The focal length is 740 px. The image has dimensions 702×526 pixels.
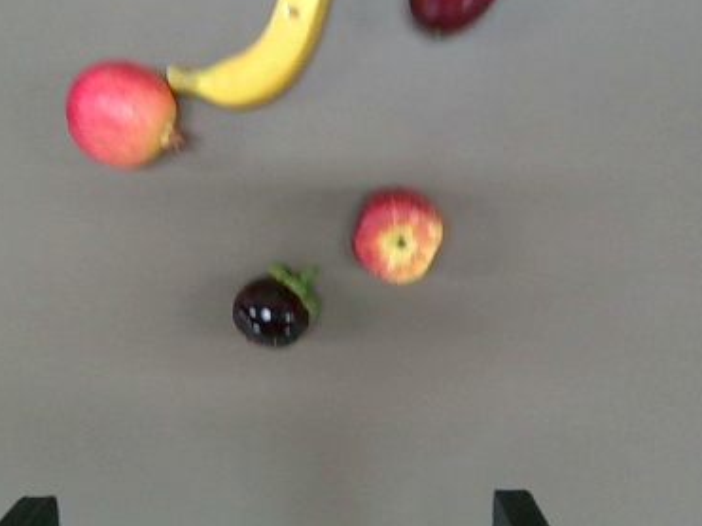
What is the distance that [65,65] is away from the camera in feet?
1.822

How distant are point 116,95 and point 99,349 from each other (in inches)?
9.62

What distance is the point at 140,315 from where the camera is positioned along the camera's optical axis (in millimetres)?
627

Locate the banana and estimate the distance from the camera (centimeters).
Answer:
(284, 19), 50.7 centimeters

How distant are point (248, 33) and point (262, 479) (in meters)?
0.397

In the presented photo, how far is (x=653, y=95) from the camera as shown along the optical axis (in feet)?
1.818

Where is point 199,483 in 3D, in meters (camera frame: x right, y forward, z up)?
(-0.141, 0.684, -0.204)

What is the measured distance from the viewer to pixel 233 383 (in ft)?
2.124

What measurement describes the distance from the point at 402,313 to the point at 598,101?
0.229 metres

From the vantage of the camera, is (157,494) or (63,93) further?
(157,494)

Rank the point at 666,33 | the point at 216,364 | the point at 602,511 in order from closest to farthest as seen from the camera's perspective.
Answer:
the point at 666,33 → the point at 216,364 → the point at 602,511

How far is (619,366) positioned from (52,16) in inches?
21.24

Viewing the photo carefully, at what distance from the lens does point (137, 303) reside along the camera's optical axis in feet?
2.045

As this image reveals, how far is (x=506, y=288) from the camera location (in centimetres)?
61.0

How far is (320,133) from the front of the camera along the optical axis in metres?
0.570

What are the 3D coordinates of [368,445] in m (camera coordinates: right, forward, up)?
(0.015, 0.665, -0.163)

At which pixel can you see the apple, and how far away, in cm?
(396, 237), 53.1 cm

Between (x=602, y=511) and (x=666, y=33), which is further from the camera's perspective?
(x=602, y=511)

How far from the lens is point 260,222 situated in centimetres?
59.6
